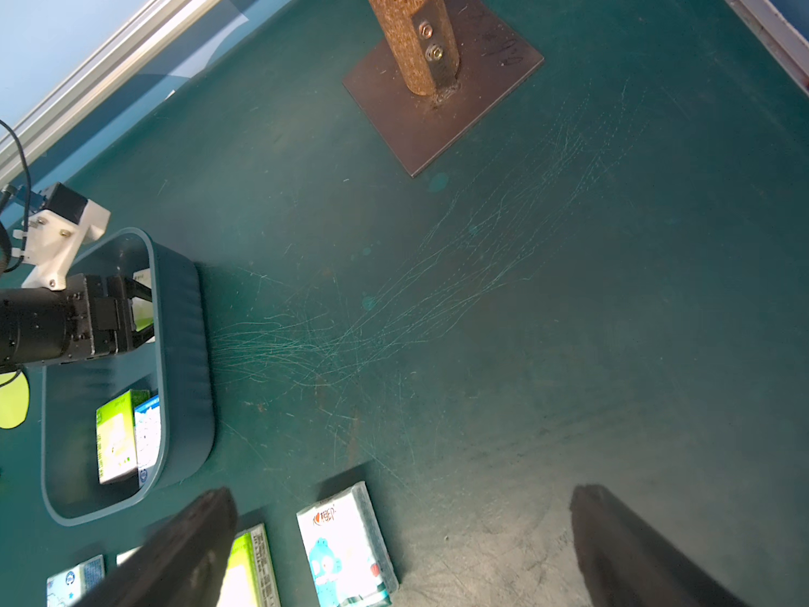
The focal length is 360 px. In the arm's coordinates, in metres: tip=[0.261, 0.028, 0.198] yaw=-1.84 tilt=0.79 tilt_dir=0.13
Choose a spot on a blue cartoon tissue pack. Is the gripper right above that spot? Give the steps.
Blue cartoon tissue pack: at (353, 574)
Spot straight below the gripper: (492, 448)
Gap right in the picture ≈ -0.099 m
Gap up in the picture ≈ -0.081 m
Picture right, in the arm's axes = (cos(yaw), sin(yaw)) = (cos(-1.84), sin(-1.84)) = (-0.266, -0.964)
Picture up, in the arm's axes = (-sin(yaw), cos(yaw)) = (0.964, -0.266)
Move = gap right * picture right + gap up * picture up = -0.099 * (-0.266, -0.964) + (-0.081) * (0.964, -0.266) = (-0.052, 0.117) m
New position = tip + move = (0.261, 0.028) + (-0.052, 0.117) = (0.209, 0.145) m
Distance to move = sqrt((-0.052)^2 + 0.117^2) = 0.128 m
Lined up (within 0.02 m)? 0.128 >= 0.02, so no
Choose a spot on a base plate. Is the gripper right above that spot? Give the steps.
Base plate: at (421, 125)
Spot straight below the gripper: (492, 448)
Gap right in the picture ≈ -0.048 m
Gap up in the picture ≈ 0.269 m
Picture right, in the arm's axes = (cos(yaw), sin(yaw)) = (cos(-1.84), sin(-1.84)) = (-0.266, -0.964)
Picture up, in the arm's axes = (-sin(yaw), cos(yaw)) = (0.964, -0.266)
Move = gap right * picture right + gap up * picture up = -0.048 * (-0.266, -0.964) + 0.269 * (0.964, -0.266) = (0.272, -0.025) m
New position = tip + move = (0.261, 0.028) + (0.272, -0.025) = (0.533, 0.003) m
Distance to move = sqrt(0.272^2 + (-0.025)^2) = 0.273 m
Lined up (within 0.02 m)? 0.273 >= 0.02, so no
